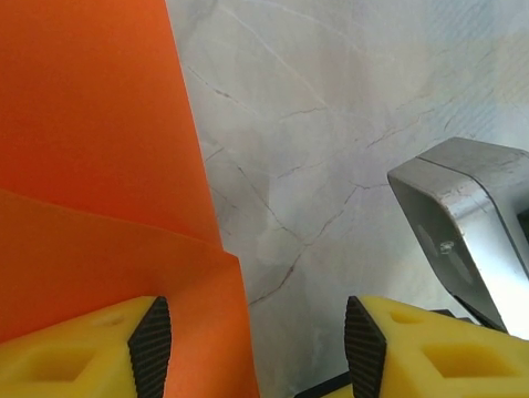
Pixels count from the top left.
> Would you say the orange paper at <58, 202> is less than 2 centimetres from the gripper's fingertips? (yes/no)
No.
